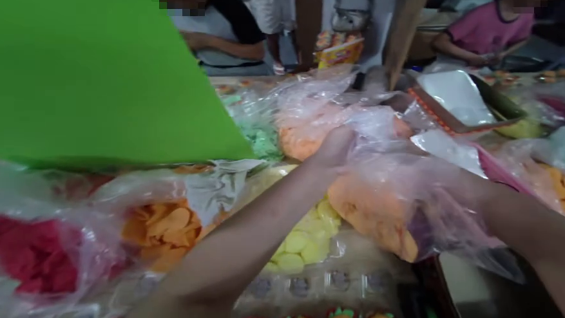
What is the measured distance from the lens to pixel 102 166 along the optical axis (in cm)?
58.8

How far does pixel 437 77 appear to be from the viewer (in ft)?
1.675

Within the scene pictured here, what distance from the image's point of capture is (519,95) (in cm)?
68.6

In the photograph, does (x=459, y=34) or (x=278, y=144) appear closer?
(x=278, y=144)

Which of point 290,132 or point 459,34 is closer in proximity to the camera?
point 290,132

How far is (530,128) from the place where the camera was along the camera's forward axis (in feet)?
1.958

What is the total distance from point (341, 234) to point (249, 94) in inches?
25.19

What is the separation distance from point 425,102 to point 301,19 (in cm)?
127.7

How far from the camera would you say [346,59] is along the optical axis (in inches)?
26.04

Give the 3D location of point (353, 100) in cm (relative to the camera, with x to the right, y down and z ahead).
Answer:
(21.8, -23.9, 57.6)

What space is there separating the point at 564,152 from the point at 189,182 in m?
1.064

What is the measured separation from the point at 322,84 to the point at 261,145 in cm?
32.5

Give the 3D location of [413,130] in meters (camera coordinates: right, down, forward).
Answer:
(0.438, -0.122, 0.595)

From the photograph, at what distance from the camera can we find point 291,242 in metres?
0.527

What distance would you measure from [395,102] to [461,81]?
0.221 m

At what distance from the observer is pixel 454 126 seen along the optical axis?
0.450m

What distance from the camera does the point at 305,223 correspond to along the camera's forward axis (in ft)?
1.731

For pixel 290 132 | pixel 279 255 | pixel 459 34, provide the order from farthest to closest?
pixel 459 34 > pixel 290 132 > pixel 279 255

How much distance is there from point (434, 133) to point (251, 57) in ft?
2.888

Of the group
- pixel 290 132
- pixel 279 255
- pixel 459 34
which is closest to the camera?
pixel 279 255

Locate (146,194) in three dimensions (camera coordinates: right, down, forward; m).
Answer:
(-0.279, 0.096, 0.522)

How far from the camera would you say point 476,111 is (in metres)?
0.476
